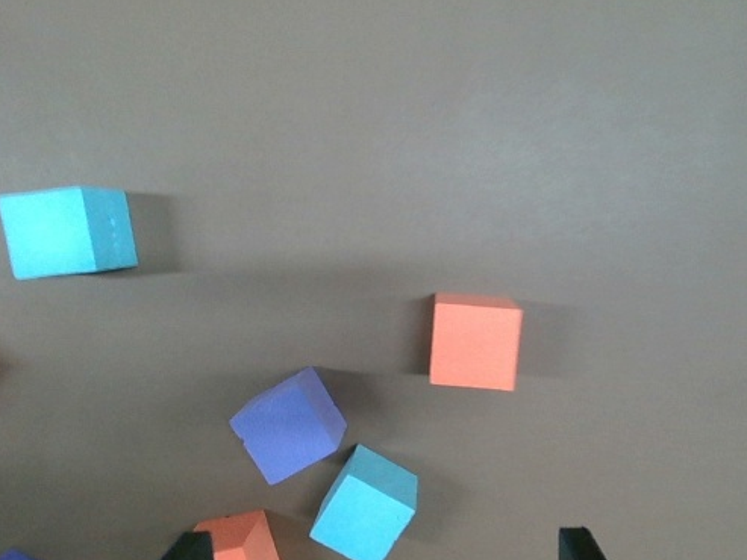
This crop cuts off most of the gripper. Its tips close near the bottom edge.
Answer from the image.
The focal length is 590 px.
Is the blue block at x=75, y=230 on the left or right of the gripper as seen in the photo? left
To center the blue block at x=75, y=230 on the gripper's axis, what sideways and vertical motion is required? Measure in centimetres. 23.4 to the left, 9.7 up
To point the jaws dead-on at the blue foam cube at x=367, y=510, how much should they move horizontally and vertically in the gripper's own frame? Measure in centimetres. 3.1 to the left, 11.2 down
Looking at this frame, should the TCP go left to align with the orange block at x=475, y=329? No.
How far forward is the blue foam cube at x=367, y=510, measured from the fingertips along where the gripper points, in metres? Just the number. 0.267
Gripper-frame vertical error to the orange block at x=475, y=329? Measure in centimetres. 2.8 up
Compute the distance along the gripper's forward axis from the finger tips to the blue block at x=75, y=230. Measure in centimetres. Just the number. 26.0
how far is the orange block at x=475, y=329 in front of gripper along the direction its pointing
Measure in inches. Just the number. 9.9
